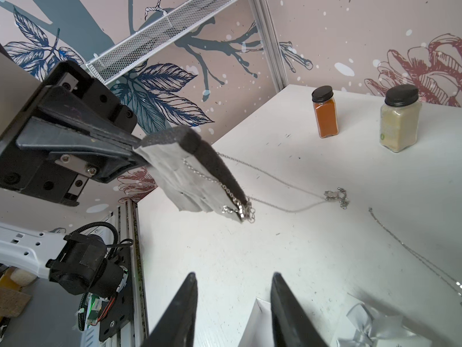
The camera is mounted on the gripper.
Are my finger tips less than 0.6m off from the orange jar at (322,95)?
Yep.
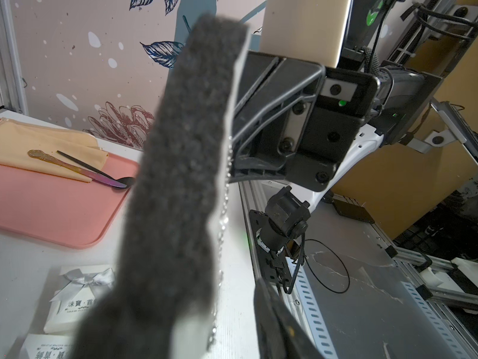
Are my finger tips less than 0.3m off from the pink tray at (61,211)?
Nope.
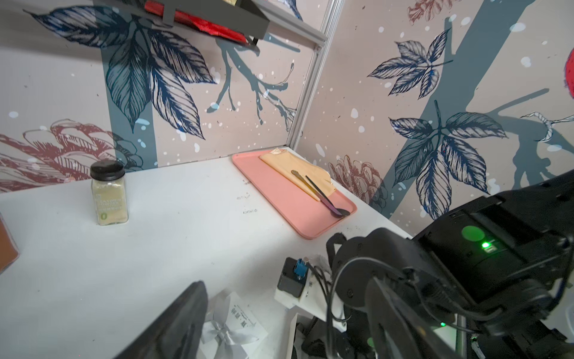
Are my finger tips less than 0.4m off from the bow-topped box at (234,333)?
Yep.
